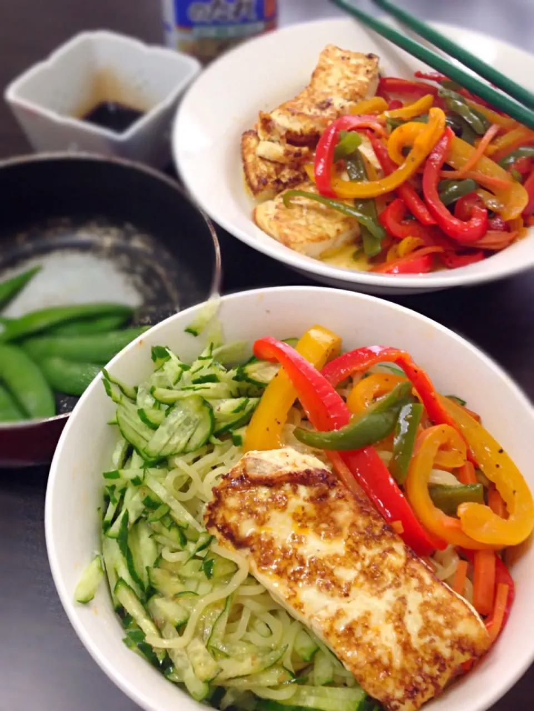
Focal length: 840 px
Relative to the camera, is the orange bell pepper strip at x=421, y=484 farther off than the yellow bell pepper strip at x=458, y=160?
Nope
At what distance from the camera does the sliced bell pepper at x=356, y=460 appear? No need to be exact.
Approximately 29 cm
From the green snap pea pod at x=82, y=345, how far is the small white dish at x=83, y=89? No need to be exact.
Approximately 17 cm
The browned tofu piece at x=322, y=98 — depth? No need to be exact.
Approximately 42 cm
